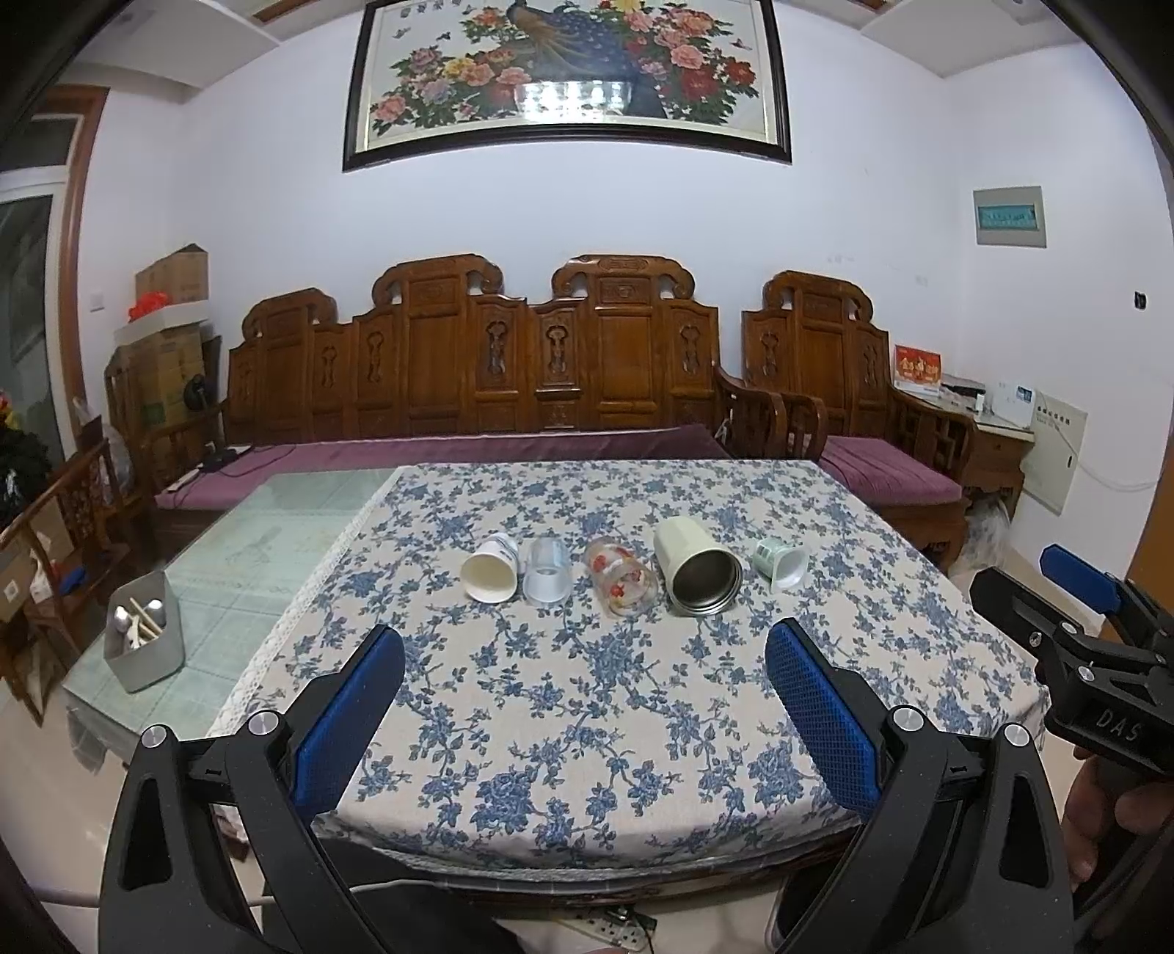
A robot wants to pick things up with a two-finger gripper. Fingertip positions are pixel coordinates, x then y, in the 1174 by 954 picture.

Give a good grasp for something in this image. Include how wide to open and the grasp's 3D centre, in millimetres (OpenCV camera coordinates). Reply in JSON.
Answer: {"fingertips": [[523, 563], [577, 586]], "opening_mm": 89, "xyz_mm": [-47, 96, 565]}

